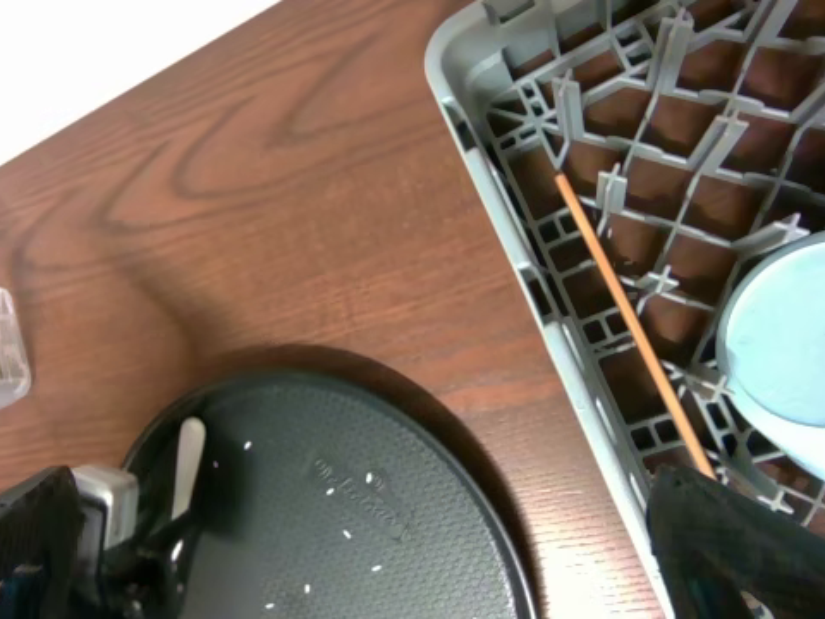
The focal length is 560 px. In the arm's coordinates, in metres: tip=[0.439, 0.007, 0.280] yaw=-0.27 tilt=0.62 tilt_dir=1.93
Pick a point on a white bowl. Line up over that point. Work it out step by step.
White bowl: pixel (818, 332)
Spot straight below the gripper: (537, 386)
Gap right in the image ~ 0.123 m
Gap up in the image ~ 0.033 m
Image right, in the arm's axes = (cos(yaw), sin(yaw)) = (cos(-0.27), sin(-0.27)) = (0.964, -0.267)
Image up, in the arm's axes = (-sin(yaw), cos(yaw)) = (0.267, 0.964)
Move = gap right * image right + gap up * image up = 0.123 * (0.964, -0.267) + 0.033 * (0.267, 0.964) = (0.127, -0.001) m
Target = tip + move = (0.439, 0.007) + (0.127, -0.001) = (0.566, 0.006) m
Length of the move = sqrt(0.127**2 + (-0.001)**2) = 0.127 m
Already lined up (within 0.02 m)? 0.127 >= 0.02, so no
